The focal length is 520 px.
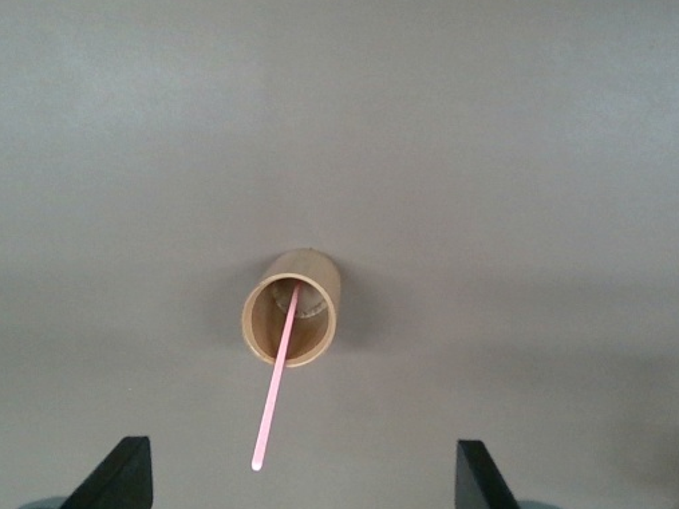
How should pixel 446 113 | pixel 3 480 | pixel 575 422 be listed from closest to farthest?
pixel 446 113
pixel 575 422
pixel 3 480

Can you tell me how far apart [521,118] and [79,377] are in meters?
0.554

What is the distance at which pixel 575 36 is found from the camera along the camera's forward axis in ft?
1.632

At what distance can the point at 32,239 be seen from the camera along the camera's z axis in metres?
0.557

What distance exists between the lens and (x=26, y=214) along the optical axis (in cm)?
55.2

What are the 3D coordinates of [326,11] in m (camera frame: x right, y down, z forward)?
(-0.013, -0.235, 0.503)

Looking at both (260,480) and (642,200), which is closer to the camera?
(642,200)

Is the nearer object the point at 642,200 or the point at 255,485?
the point at 642,200

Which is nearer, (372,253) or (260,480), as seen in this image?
(372,253)

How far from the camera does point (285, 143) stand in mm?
527

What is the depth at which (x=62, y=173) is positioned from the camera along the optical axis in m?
0.542

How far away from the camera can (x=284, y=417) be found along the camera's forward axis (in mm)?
584

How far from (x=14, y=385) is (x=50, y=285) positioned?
0.131 meters

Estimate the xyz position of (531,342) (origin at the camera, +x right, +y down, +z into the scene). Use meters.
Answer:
(0.207, 0.095, 0.555)

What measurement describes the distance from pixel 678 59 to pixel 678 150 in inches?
3.43

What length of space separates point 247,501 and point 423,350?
279 mm

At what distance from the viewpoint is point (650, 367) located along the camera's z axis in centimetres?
55.5

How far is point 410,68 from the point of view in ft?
1.670

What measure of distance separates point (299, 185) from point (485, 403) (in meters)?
0.314

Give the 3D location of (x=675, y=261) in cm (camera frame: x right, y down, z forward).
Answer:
(35.0, 0.8, 53.3)

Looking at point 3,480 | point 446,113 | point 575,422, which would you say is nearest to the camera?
point 446,113

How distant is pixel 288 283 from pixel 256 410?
15.8 cm

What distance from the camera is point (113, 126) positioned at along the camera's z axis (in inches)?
20.91
